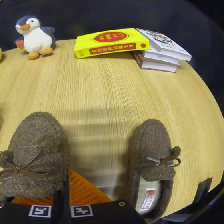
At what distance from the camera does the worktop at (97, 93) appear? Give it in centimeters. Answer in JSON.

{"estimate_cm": 34}

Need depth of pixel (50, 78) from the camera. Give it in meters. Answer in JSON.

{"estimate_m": 0.35}

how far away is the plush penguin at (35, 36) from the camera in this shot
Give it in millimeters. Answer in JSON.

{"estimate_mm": 358}

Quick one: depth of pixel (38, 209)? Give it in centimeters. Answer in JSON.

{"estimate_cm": 5}

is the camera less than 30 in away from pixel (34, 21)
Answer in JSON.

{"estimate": true}

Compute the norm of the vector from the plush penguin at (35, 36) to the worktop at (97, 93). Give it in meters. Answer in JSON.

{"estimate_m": 0.35}

